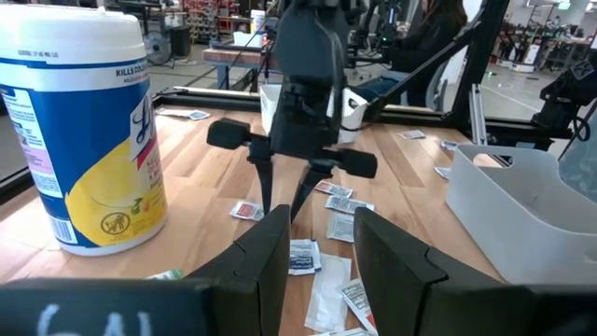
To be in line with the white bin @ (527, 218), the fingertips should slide 195 millimetres to the right.
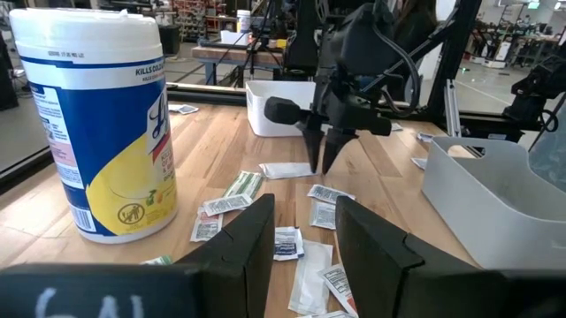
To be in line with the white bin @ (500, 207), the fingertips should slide 194 millimetres to the right.
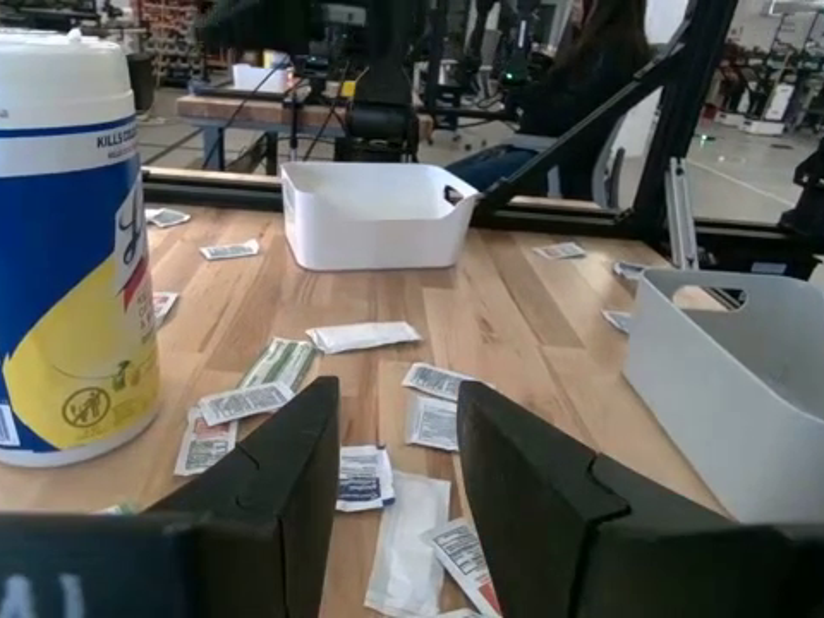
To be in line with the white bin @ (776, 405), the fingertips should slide 194 millimetres to the right.
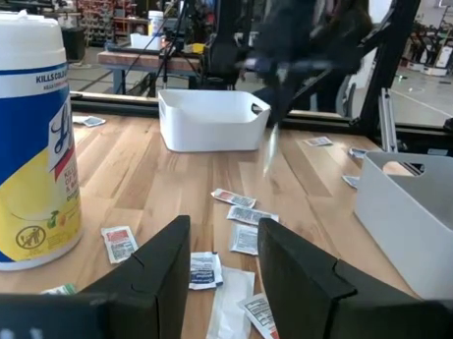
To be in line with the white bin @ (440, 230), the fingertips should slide 194 millimetres to the right.
